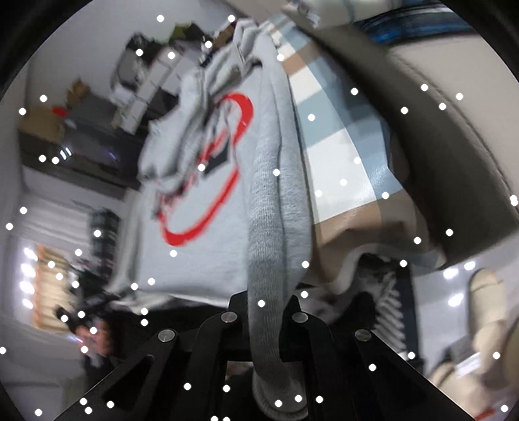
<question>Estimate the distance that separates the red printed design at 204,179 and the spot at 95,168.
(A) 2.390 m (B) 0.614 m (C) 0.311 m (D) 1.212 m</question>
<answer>A</answer>
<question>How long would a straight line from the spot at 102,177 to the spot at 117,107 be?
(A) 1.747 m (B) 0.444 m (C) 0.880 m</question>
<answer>C</answer>
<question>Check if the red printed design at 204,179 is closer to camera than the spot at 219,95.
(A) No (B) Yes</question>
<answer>B</answer>
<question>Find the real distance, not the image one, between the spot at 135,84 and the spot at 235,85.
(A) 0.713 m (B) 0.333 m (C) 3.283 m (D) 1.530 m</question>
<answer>D</answer>
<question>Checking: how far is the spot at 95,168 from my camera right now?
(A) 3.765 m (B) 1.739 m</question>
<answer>B</answer>
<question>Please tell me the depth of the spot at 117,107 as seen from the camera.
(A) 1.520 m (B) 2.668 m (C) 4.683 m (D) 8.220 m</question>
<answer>A</answer>
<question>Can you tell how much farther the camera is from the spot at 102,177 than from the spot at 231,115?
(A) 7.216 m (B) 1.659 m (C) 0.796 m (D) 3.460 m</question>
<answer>B</answer>
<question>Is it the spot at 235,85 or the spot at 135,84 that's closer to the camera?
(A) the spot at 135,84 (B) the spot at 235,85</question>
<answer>B</answer>
